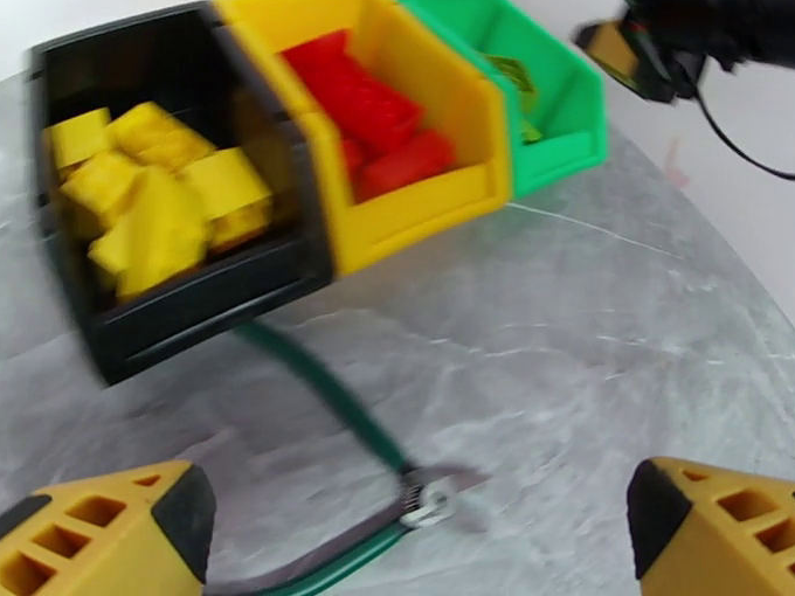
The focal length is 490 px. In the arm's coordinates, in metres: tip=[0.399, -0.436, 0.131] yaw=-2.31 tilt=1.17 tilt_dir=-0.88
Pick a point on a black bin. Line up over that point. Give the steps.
Black bin: pixel (202, 319)
Going straight down, the gripper lands at: (340, 534)
Offset right in the picture ≈ -0.069 m
Offset up in the picture ≈ 0.075 m
Picture right, in the arm's axes = (cos(yaw), sin(yaw)) = (cos(-2.31), sin(-2.31)) = (-0.674, -0.739)
Picture up, in the arm's axes = (-sin(yaw), cos(yaw)) = (0.739, -0.674)
Move = offset right × picture right + offset up × picture up = -0.069 × (-0.674, -0.739) + 0.075 × (0.739, -0.674) = (0.102, 0.000) m
Goal = tip + move = (0.399, -0.436) + (0.102, 0.000) = (0.501, -0.436) m
Distance to move = √(0.102² + 0.000²) = 0.102 m
Already lined up (within 0.02 m)? 0.102 ≥ 0.02, so no
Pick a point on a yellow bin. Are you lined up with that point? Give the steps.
Yellow bin: pixel (437, 213)
Going straight down, the gripper lands at: (340, 534)
Offset right in the picture ≈ 0.033 m
Offset up in the picture ≈ 0.157 m
Picture right, in the arm's axes = (cos(yaw), sin(yaw)) = (cos(-2.31), sin(-2.31)) = (-0.674, -0.739)
Picture up, in the arm's axes = (-sin(yaw), cos(yaw)) = (0.739, -0.674)
Move = offset right × picture right + offset up × picture up = 0.033 × (-0.674, -0.739) + 0.157 × (0.739, -0.674) = (0.094, -0.130) m
Goal = tip + move = (0.399, -0.436) + (0.094, -0.130) = (0.493, -0.566) m
Distance to move = √(0.094² + (-0.130)²) = 0.160 m
Lined up (within 0.02 m)? 0.160 ≥ 0.02, so no
